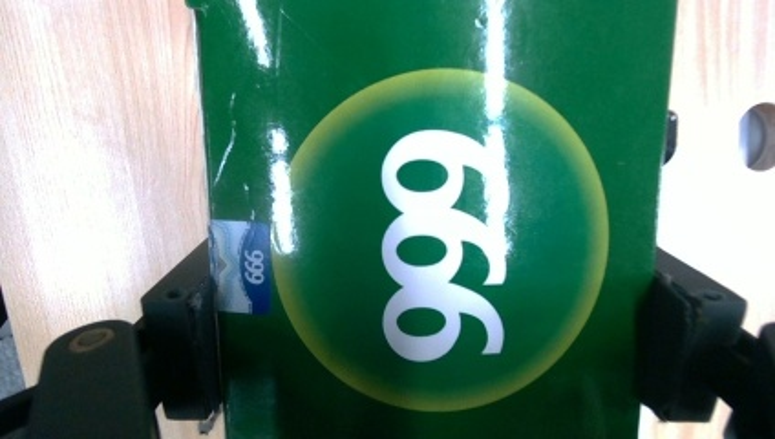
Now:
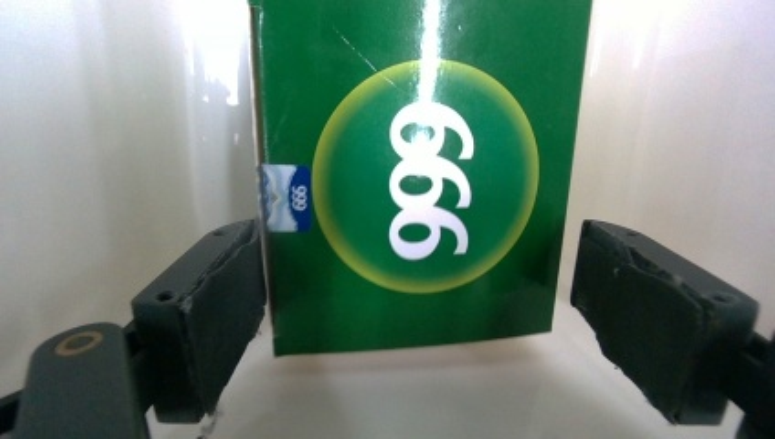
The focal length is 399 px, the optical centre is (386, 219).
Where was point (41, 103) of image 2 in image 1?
out of view
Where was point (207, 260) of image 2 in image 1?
on the gripper
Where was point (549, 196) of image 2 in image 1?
moved
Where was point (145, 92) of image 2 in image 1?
out of view
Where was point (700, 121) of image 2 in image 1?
out of view
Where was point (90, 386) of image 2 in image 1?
on the gripper
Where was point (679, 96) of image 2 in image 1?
out of view
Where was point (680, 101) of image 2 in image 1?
out of view
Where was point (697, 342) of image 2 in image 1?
on the gripper
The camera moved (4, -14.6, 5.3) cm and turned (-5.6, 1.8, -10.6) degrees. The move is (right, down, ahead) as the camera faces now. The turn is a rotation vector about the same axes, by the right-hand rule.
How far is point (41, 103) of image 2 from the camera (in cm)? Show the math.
In image 1: out of view, so can't triangulate
Estimated depth ≈ 14.7 cm
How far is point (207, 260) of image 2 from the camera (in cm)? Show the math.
In image 1: it moves with the camera, so can't triangulate
Estimated depth ≈ 7.7 cm
